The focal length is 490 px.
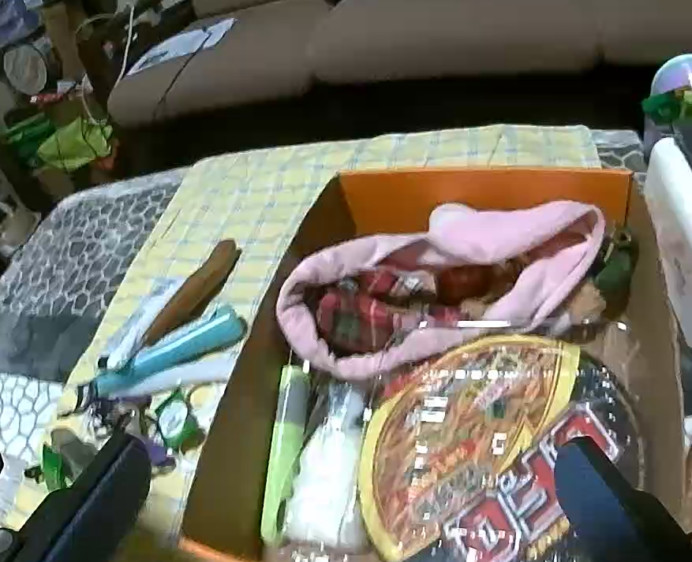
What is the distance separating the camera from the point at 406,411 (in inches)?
11.07

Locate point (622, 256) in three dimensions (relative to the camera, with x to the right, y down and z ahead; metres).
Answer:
(0.191, -0.019, 0.300)

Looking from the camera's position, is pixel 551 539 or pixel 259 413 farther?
pixel 259 413

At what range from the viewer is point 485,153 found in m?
0.508

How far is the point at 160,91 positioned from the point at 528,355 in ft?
3.758

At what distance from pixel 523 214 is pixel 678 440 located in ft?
0.590

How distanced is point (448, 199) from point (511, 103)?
71.1 centimetres

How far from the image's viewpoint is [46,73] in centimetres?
150.7

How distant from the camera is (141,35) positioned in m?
1.291

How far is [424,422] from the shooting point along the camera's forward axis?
27.3 centimetres

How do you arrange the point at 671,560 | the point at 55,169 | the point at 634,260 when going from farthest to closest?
the point at 55,169, the point at 634,260, the point at 671,560

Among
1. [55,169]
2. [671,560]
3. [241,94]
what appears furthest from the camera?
[55,169]

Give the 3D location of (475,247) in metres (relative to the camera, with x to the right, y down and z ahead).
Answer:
(0.082, -0.022, 0.304)

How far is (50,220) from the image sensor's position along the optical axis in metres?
0.726

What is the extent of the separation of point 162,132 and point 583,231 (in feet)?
3.900

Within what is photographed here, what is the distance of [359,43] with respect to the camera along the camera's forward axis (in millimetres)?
958

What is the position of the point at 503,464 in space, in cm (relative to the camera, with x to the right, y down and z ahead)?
(8.6, 9.9, 24.2)

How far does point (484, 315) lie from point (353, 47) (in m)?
0.842

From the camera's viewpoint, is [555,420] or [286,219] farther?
[286,219]

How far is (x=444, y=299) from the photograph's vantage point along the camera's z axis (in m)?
0.351

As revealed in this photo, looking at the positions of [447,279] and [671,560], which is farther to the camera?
[447,279]

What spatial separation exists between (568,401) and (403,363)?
0.343ft

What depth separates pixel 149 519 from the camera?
0.323 meters
